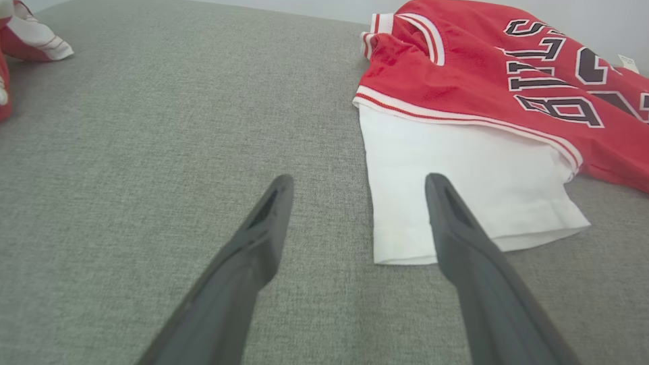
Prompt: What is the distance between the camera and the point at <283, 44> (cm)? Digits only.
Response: 31.6

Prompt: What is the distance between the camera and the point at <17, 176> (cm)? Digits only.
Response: 18.5

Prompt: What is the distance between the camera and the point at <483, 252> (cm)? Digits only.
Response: 7.3

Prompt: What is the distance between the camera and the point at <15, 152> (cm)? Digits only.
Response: 19.6

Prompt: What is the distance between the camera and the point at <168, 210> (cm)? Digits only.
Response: 17.7

